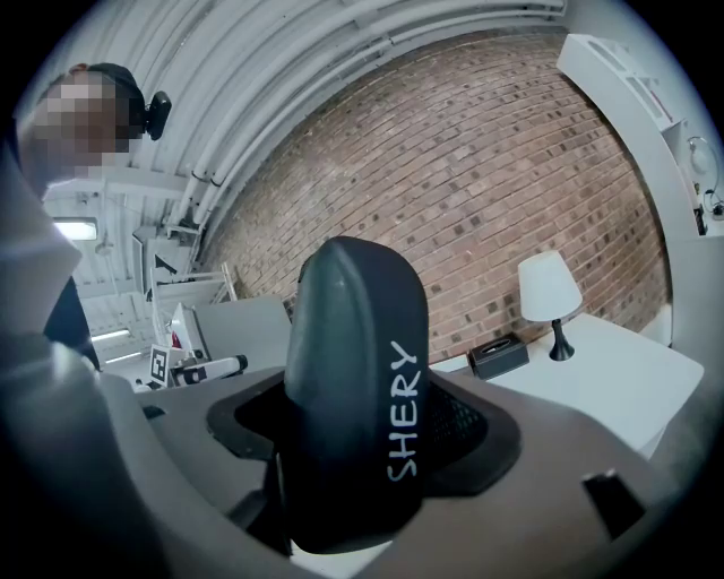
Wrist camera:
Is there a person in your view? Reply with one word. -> Yes
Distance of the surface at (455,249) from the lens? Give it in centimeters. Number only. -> 66.3
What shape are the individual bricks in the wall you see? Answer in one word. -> Rectangular
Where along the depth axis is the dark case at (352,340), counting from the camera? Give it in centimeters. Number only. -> 6.7
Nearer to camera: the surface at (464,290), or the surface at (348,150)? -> surface at (464,290)
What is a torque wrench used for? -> It is used to tighten bolts or nuts to a specific torque.
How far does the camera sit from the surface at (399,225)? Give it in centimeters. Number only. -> 74.6
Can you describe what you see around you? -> I see a room with a brick wall and white pipes running beneath a white ceiling. A white table holds a lamp and a dark box, and a person wearing a dark cap is at the left. In front of me is a large dark part with white handwritten letters on it.
